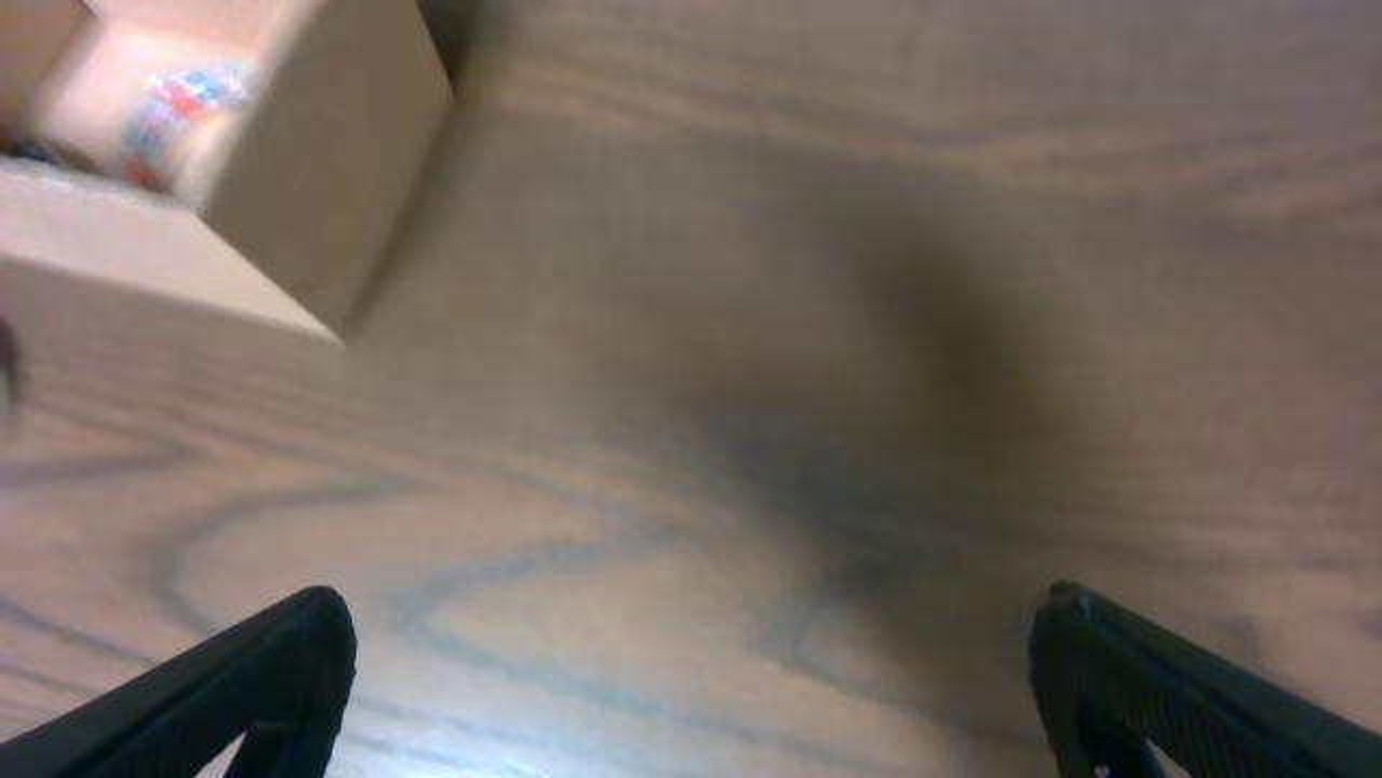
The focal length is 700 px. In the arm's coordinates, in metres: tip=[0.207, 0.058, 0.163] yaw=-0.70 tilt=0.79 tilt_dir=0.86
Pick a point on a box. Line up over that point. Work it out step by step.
Box: pixel (255, 240)
Spot straight below the gripper: (683, 647)
Error right in the picture ~ -0.141 m
Error up in the picture ~ 0.122 m
Picture right, in the arm's axes = (cos(yaw), sin(yaw)) = (cos(-0.70), sin(-0.70)) = (0.765, -0.644)
Picture up, in the arm's axes = (-sin(yaw), cos(yaw)) = (0.644, 0.765)
Move = error right * picture right + error up * picture up = -0.141 * (0.765, -0.644) + 0.122 * (0.644, 0.765) = (-0.029, 0.184) m
New position = tip + move = (0.207, 0.058) + (-0.029, 0.184) = (0.178, 0.242) m
Length of the move = sqrt((-0.029)**2 + 0.184**2) = 0.186 m
Lined up before the move (within 0.02 m)? 0.186 >= 0.02, so no
